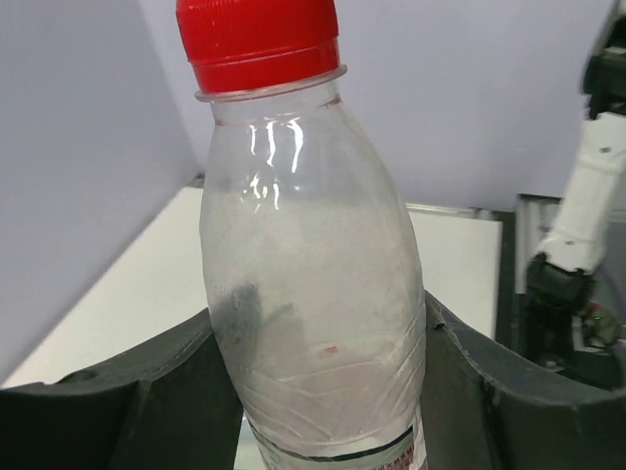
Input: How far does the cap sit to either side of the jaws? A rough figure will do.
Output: left: 1 cm
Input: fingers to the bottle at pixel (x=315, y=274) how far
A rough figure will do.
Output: 6 cm
